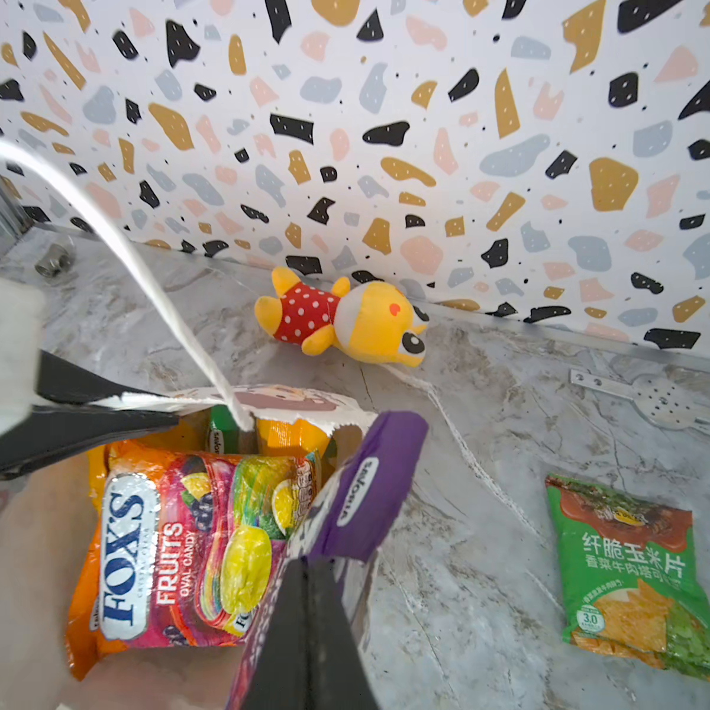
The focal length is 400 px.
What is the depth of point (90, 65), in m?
0.47
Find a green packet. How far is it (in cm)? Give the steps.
Pixel: (638, 607)
Edges: (625, 657), (664, 505)
Apparent span = sqrt((664 - 625)^2 + (657 - 505)^2) = 157 px
Real span ≈ 13.8 cm
Distance from the camera = focal length * real span / apparent span = 400 * 13.8 / 157 = 35.2 cm
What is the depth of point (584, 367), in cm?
49.9
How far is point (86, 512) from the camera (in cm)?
25.1
